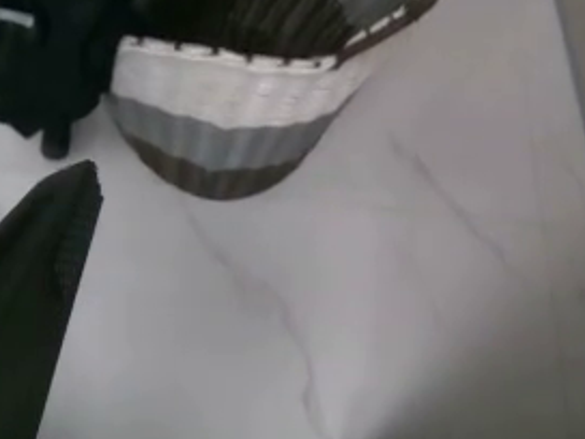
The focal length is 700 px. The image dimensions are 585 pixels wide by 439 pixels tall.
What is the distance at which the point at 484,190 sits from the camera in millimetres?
1226

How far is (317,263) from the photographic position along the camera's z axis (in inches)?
42.86

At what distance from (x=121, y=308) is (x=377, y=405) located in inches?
15.87

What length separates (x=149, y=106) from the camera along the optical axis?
763 mm

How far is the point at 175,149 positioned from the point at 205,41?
27.3 centimetres

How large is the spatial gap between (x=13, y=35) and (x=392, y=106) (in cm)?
74.8

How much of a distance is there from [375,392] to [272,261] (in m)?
0.252

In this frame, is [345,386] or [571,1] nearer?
[345,386]

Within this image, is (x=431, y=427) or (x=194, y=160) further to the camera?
(x=431, y=427)

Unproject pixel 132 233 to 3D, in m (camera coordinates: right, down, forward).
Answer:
(-0.235, 0.020, 1.021)

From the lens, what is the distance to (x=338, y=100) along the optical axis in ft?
2.561

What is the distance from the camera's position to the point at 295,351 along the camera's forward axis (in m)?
1.033

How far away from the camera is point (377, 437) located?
1029mm

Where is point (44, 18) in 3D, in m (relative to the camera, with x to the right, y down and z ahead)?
(-0.208, -0.169, 0.576)

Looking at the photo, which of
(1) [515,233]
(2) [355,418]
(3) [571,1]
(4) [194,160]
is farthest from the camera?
(3) [571,1]

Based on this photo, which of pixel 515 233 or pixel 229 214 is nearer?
pixel 229 214

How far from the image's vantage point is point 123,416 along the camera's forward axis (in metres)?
0.940

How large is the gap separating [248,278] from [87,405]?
11.26 inches

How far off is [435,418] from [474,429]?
0.224ft

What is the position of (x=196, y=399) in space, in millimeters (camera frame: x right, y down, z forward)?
(-133, 250, 974)

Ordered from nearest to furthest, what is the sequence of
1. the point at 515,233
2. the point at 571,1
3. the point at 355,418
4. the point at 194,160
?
1. the point at 194,160
2. the point at 355,418
3. the point at 515,233
4. the point at 571,1

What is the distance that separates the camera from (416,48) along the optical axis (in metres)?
1.281

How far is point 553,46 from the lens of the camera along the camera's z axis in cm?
140.3
